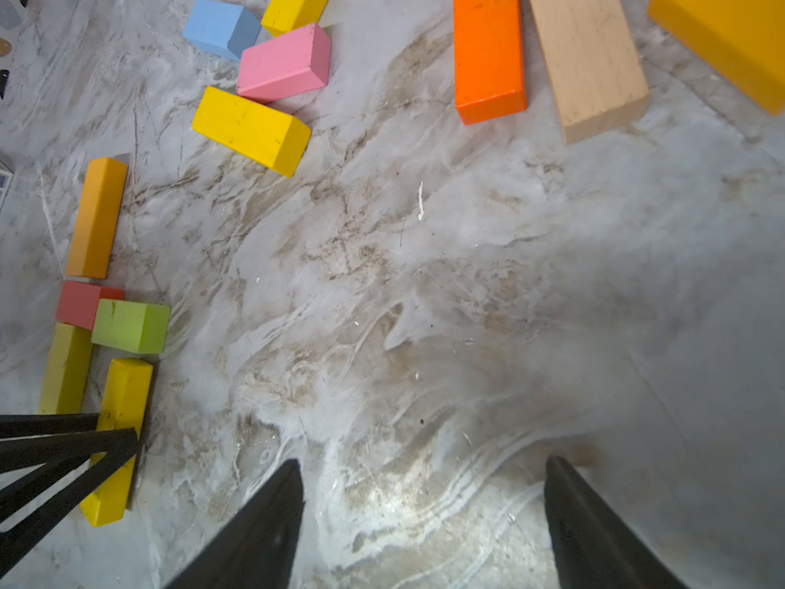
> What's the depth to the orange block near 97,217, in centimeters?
The camera is 26.7 centimeters from the orange block near 97,217.
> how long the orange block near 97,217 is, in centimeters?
8.9 centimeters, roughly.
